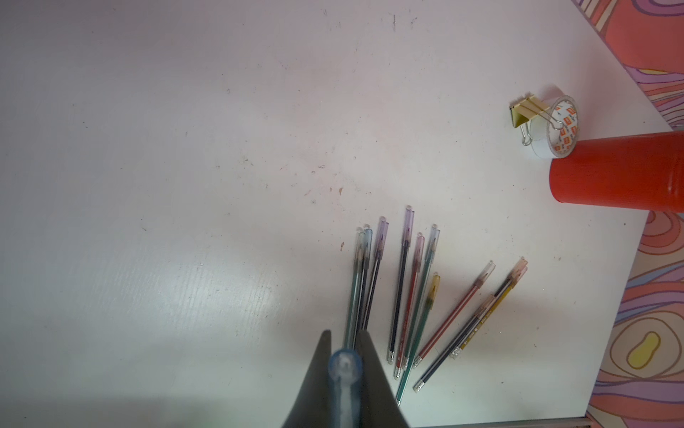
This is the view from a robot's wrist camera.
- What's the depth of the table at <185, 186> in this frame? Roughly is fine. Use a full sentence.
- The depth of the table at <185, 186> is 228 millimetres.
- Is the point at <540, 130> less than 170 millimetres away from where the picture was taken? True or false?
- false
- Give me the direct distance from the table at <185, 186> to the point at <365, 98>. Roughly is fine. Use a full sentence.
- The Euclidean distance from the table at <185, 186> to the point at <365, 98> measures 212 millimetres.
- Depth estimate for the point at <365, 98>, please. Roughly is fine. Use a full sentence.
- The estimated depth of the point at <365, 98> from the camera is 285 millimetres.
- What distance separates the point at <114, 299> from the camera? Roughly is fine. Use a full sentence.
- The point at <114, 299> sits 219 millimetres from the camera.
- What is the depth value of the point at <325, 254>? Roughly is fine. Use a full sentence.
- Measured from the camera, the point at <325, 254> is 290 millimetres away.
